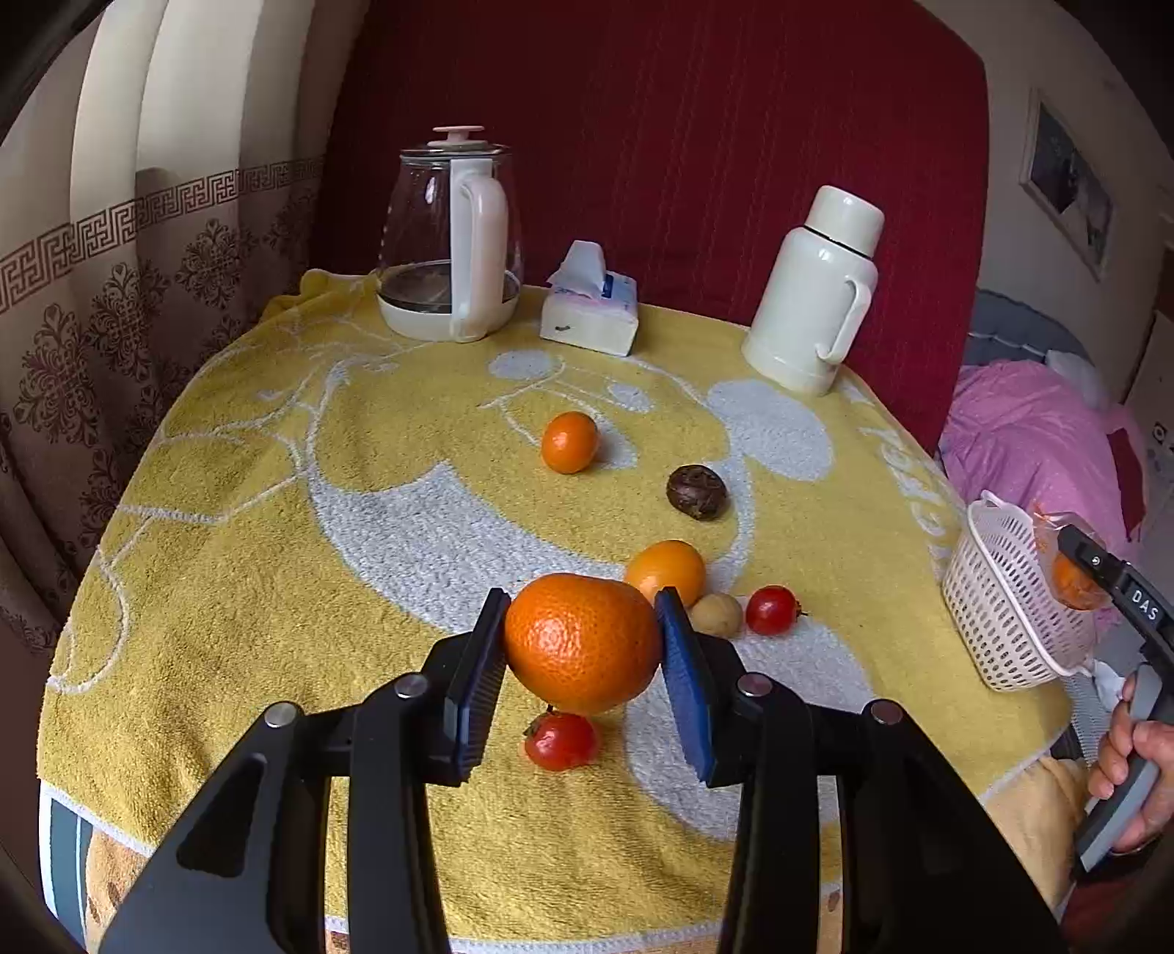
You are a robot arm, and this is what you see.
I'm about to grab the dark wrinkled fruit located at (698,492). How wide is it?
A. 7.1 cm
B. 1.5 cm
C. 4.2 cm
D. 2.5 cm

C

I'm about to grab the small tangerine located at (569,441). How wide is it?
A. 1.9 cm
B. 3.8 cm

B

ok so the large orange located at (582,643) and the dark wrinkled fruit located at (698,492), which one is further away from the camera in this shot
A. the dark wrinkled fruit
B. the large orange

A

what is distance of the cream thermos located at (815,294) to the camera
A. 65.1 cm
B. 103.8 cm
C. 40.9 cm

C

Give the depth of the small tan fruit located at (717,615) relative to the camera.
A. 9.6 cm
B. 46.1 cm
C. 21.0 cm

C

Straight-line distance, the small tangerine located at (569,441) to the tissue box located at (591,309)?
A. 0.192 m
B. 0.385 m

A

